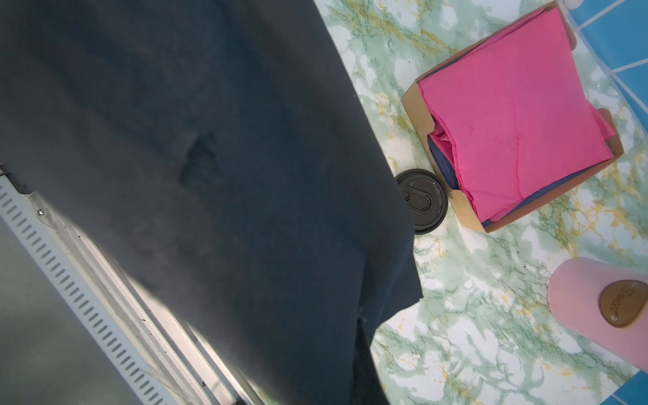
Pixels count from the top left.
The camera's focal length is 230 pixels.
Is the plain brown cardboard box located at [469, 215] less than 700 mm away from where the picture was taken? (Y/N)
Y
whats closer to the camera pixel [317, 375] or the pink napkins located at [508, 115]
pixel [317, 375]
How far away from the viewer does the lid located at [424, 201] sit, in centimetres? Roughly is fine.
around 32 cm
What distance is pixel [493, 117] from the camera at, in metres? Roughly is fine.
around 0.29 m
